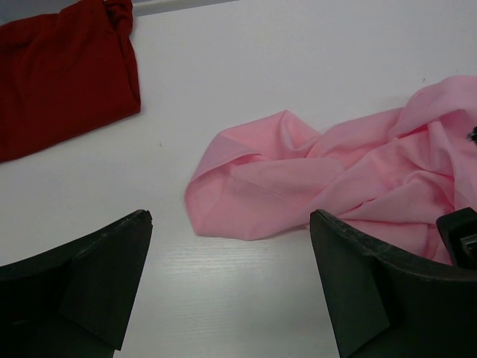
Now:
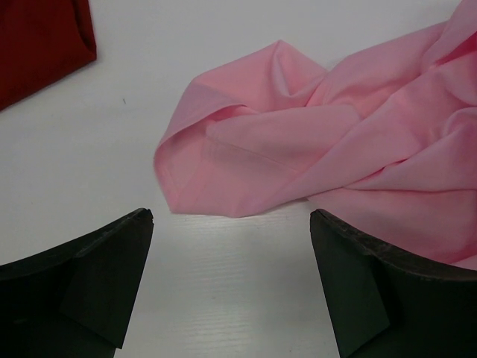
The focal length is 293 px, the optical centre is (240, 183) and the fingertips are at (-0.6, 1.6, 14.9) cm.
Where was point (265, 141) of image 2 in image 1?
[276, 181]
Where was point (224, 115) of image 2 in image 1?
[244, 160]
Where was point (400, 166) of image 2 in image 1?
[373, 203]
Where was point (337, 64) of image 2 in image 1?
[327, 130]
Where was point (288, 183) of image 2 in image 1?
[292, 213]
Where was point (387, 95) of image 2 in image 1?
[364, 153]
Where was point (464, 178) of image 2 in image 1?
[419, 215]
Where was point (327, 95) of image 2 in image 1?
[321, 151]
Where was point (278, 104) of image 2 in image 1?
[285, 155]
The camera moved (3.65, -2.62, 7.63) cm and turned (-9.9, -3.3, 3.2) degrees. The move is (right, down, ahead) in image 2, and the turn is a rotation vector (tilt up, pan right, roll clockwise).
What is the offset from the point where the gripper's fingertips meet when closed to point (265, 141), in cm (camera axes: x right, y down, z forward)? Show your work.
In image 1: (276, 181)
Lens distortion: small
With the camera's turn undone = (276, 181) rotated by (9.9, 3.3, -3.2) degrees = (292, 127)
Parallax in x = 292 - 265 = 27 px
Pixels from centre = 292 - 240 = 52 px
Depth = (focal length * move right - pixels from centre * move ahead) / parallax = (293 * 3.65 - 52 * 7.63) / 27 = (1069.45 - 396.76) / 27 = 672.69 / 27 = 24.9 cm
Right of the camera = (x - centre x) * depth / focal length = (265 - 240) * 24.9 / 293 = 2.1 cm
Down from the camera = (y - centre y) * depth / focal length = (141 - 183) * 24.9 / 293 = -3.6 cm
From the fingertips = (right, down, depth) - fingertips = (2.1, -3.6, 24.9) - (-0.6, 1.6, 14.9) = (2.7, -5.2, 10.0) cm
Between the fingers? no
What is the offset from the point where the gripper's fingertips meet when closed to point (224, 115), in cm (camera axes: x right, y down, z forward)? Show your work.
In image 1: (244, 160)
Lens distortion: small
With the camera's turn undone = (244, 160) rotated by (9.9, 3.3, -3.2) degrees = (259, 107)
Parallax in x = 259 - 224 = 35 px
Pixels from centre = 259 - 240 = 19 px
Depth = (focal length * move right - pixels from centre * move ahead) / parallax = (293 * 3.65 - 19 * 7.63) / 35 = (1069.45 - 144.97) / 35 = 924.48 / 35 = 26.4 cm
Right of the camera = (x - centre x) * depth / focal length = (224 - 240) * 26.4 / 293 = -1.4 cm
Down from the camera = (y - centre y) * depth / focal length = (115 - 183) * 26.4 / 293 = -6.1 cm
From the fingertips = (right, down, depth) - fingertips = (-1.4, -6.1, 26.4) - (-0.6, 1.6, 14.9) = (-0.8, -7.7, 11.5) cm
Between the fingers? no
